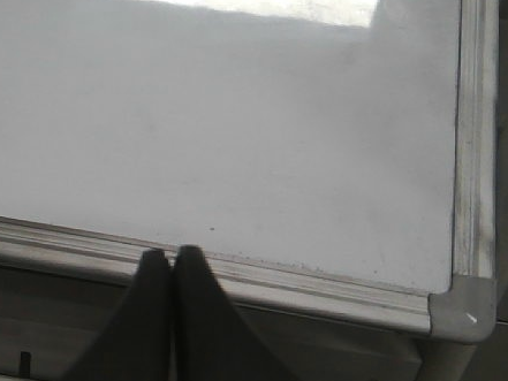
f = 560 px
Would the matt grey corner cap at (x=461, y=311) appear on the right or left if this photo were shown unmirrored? right
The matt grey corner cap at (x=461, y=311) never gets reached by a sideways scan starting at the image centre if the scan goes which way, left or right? left
